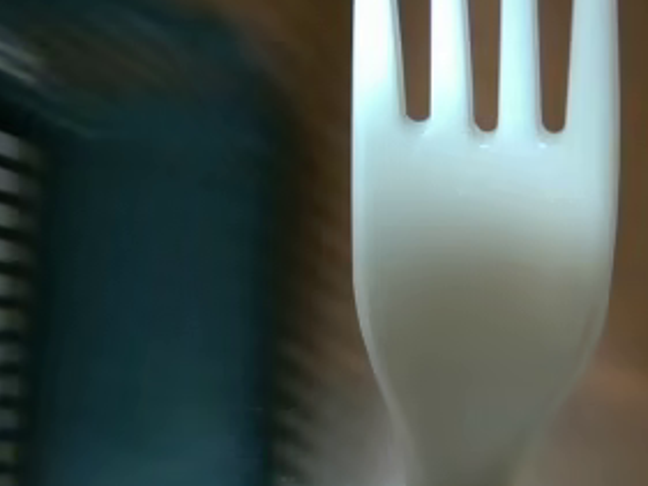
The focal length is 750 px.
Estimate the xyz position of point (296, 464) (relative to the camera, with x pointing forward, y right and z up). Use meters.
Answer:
(0.284, -0.010, -0.084)

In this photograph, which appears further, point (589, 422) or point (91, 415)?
point (91, 415)

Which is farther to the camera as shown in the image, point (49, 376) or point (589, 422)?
point (49, 376)

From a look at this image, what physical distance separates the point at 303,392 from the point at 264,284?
43mm

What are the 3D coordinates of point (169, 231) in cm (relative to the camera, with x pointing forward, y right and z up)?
(29.7, -5.6, 0.4)

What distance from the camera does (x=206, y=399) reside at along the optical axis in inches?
11.37

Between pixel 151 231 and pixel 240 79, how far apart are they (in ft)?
0.219

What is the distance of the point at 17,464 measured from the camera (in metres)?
0.308

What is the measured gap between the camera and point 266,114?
29.3cm

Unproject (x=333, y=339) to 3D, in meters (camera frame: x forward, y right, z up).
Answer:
(0.284, 0.004, -0.037)

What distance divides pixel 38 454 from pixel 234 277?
0.105m

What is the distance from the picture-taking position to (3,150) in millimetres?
301

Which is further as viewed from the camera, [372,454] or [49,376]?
[49,376]

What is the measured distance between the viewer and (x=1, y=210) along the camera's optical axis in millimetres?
302

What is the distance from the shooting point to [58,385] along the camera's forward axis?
1.004 ft

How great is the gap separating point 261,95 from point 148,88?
4.3cm

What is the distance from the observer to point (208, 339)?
0.290 m

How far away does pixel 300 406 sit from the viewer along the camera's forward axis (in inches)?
11.24

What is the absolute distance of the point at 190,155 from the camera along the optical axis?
0.975ft

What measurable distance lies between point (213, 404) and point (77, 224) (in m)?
0.087

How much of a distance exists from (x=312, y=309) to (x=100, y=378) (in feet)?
0.283
